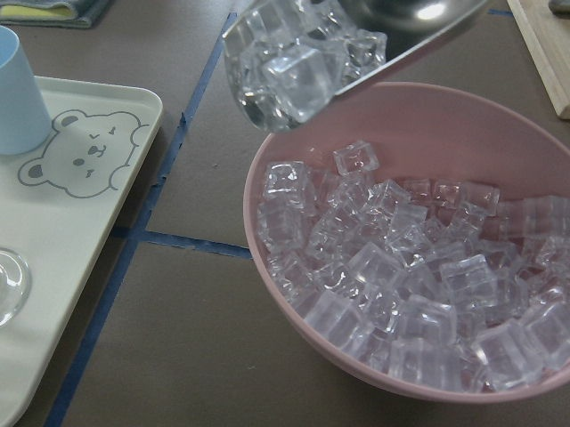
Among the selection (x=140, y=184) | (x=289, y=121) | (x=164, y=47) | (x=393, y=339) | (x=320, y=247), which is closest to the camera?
(x=289, y=121)

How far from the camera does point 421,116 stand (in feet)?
0.940

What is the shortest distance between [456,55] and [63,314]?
18.01 inches

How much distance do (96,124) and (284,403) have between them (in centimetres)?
29.6

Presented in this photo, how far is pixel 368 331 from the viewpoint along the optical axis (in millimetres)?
202

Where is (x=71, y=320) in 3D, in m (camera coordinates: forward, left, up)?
(0.280, 0.145, -0.071)

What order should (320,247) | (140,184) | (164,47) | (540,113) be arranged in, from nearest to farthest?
(320,247) < (140,184) < (540,113) < (164,47)

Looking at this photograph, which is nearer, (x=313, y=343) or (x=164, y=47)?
(x=313, y=343)

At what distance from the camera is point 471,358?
19.6 centimetres

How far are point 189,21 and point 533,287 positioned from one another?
44.7 centimetres

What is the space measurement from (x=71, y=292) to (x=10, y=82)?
6.92 inches

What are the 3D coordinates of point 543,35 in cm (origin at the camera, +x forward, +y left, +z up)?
(46.3, -29.1, 20.4)

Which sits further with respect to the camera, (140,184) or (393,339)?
(140,184)

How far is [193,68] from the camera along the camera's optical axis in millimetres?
437

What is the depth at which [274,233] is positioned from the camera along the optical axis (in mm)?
234

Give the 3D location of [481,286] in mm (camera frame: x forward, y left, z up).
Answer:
(235, -111, -40)

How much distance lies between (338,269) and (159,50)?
0.347 m

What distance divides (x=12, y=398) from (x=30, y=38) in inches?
15.51

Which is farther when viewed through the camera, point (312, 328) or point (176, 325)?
point (176, 325)

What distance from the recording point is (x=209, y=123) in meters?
0.391

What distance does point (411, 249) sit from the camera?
25.5 centimetres

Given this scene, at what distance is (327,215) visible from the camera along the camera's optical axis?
26.6 cm

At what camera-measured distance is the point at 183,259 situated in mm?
309
